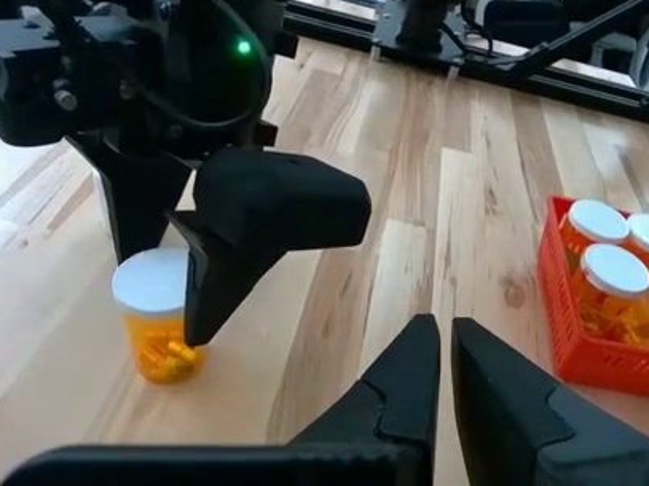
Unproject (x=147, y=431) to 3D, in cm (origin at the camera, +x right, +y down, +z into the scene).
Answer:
(-9.1, 9.8, 28.2)

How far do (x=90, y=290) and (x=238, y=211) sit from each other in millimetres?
210

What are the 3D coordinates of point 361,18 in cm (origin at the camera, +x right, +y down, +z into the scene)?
(5.5, -32.4, 74.9)

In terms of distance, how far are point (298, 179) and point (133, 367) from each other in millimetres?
185

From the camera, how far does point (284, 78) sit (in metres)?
0.61

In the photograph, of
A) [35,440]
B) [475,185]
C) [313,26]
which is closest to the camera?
[35,440]

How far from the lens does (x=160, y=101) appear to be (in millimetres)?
209

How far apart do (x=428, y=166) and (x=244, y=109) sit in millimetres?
311

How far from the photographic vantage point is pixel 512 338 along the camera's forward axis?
13.89 inches

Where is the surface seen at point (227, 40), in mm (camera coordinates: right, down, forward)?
(-37, -79, 211)

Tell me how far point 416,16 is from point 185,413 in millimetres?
573

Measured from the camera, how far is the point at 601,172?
54.6cm

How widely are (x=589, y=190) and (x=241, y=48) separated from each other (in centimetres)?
43.6

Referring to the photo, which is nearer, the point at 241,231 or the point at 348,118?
the point at 241,231

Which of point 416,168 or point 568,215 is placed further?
point 416,168

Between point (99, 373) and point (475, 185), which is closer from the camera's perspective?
point (99, 373)

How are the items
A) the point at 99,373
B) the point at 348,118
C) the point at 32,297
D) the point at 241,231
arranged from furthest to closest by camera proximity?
the point at 348,118
the point at 32,297
the point at 99,373
the point at 241,231

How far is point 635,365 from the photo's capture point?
0.30m

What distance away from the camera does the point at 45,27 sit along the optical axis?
0.650 ft

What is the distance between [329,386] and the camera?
311mm

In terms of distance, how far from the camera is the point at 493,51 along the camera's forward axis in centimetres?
71.1

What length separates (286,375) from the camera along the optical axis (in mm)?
315

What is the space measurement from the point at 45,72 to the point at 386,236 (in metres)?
0.28
